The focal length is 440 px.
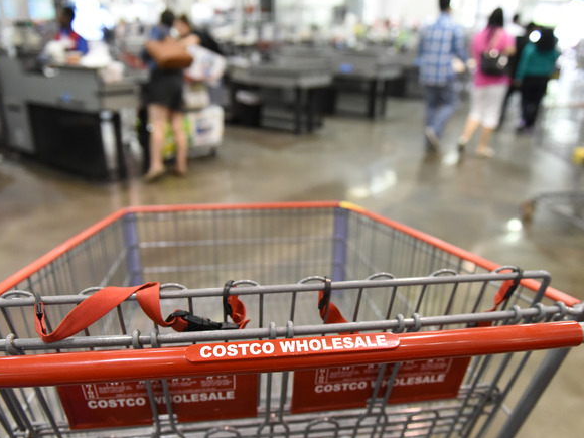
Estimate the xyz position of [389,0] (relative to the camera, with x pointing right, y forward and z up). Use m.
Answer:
(3.67, 16.66, 8.25)

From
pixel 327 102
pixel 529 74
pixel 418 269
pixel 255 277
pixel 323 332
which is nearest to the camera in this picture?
pixel 323 332

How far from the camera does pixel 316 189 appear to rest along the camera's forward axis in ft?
15.9

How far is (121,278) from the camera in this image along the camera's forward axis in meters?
2.20

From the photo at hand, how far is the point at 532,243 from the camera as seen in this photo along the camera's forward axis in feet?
12.1

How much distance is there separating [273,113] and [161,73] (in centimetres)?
325

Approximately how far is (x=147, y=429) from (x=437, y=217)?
342cm

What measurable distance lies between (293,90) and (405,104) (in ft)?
13.8

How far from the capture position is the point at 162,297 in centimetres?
96

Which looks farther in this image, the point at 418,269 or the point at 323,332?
the point at 418,269

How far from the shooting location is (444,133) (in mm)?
7681

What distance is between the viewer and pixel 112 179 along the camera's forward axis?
5.06 meters

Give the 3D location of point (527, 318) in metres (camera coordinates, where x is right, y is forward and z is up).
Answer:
(0.58, 1.09, -0.25)

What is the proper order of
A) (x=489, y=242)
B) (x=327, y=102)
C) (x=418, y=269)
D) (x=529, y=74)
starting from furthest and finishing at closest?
1. (x=327, y=102)
2. (x=529, y=74)
3. (x=489, y=242)
4. (x=418, y=269)

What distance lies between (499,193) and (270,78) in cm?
391

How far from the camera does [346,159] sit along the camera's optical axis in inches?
238

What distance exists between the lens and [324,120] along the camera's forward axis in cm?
870

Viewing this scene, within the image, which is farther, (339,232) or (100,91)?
(100,91)

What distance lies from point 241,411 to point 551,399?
1712 mm

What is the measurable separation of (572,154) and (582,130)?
32 centimetres

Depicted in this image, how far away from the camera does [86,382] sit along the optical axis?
83cm

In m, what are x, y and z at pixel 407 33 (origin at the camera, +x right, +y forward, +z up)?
(3.23, 12.34, 5.19)

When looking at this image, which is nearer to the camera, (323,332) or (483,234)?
(323,332)
